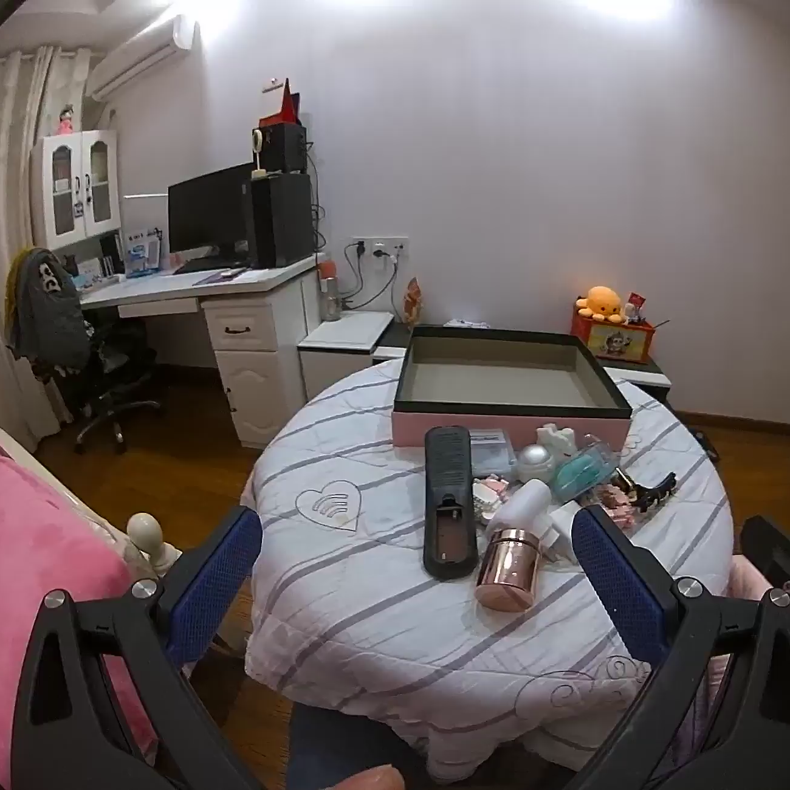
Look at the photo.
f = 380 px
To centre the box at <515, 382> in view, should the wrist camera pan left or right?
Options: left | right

right

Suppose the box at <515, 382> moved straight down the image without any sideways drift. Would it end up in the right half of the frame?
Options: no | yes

yes

